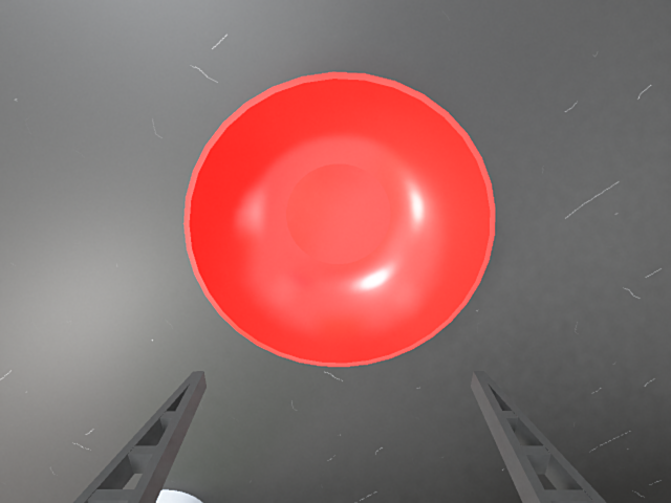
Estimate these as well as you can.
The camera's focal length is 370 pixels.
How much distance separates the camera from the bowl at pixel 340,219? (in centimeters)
28.6 cm
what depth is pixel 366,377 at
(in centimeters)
34.9 cm
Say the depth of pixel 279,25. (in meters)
0.240 m
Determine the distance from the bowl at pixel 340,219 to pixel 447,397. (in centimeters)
21.0 cm
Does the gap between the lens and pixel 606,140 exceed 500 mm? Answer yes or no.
no
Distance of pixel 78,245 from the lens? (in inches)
11.6 in
